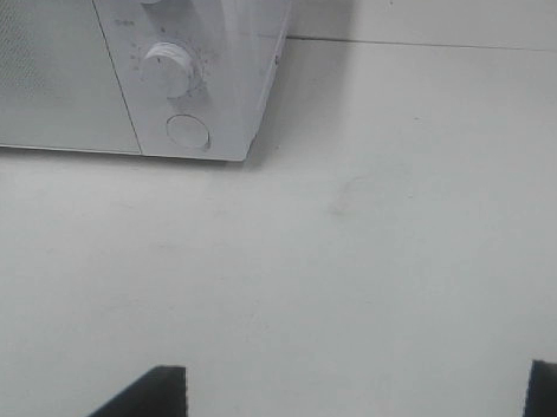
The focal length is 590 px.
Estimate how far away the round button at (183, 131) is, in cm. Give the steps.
Real size ≈ 3.5 cm
Edges: (167, 131), (208, 131)
Apparent size = 208 - 167 = 41 px
Distance from the camera = focal length × real size / apparent size = 590 × 3.5 / 41 = 50.4 cm
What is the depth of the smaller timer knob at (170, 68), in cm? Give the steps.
Real size ≈ 4.0 cm
Edges: (151, 88), (187, 52)
Apparent size = √((187 - 151)² + (88 - 52)²) = 51 px
Distance from the camera = focal length × real size / apparent size = 590 × 4.0 / 51 = 46.3 cm
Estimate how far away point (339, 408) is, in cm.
38.1
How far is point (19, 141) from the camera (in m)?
0.52
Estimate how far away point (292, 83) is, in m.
0.64
